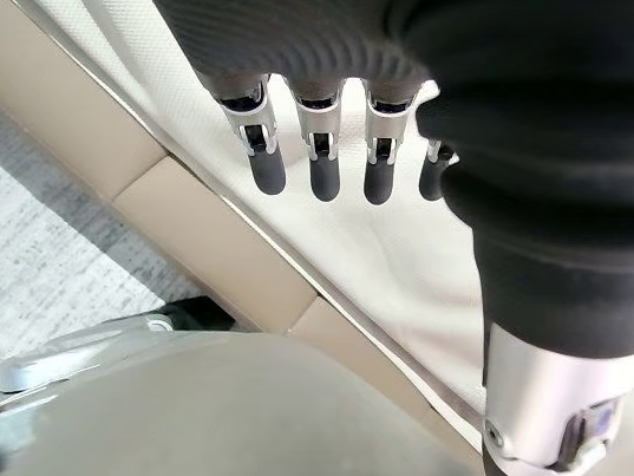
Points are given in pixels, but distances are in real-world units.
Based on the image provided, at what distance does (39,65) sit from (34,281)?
0.979 feet

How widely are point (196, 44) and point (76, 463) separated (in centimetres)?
9.7

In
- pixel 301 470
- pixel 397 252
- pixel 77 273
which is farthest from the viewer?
pixel 77 273

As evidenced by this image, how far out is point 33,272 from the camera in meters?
0.541

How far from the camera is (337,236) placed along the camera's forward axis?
0.363m

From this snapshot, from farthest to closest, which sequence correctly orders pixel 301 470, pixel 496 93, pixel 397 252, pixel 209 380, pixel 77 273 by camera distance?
pixel 77 273, pixel 397 252, pixel 209 380, pixel 301 470, pixel 496 93

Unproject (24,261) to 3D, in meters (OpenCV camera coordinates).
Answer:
(-0.400, 0.035, 0.541)

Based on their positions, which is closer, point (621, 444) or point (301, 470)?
point (301, 470)

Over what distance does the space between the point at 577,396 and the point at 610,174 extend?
0.143 feet

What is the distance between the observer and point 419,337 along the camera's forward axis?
0.382 m

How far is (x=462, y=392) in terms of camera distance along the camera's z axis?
0.406 m

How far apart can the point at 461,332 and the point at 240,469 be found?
0.326 metres

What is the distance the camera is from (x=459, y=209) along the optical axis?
0.062m

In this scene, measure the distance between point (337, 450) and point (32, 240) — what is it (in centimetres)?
61.6

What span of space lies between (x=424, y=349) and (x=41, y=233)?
0.544 m

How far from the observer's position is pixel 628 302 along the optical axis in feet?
0.157

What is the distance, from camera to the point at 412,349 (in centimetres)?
39.7

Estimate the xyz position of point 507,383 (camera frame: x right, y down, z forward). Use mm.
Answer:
(39, 30, 71)

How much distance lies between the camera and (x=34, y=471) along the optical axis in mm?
85

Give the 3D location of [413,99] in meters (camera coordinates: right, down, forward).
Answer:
(0.031, -0.044, 0.121)

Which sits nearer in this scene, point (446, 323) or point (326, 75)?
point (326, 75)

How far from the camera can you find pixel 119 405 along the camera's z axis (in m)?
0.108

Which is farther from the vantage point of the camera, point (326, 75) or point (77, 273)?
point (77, 273)
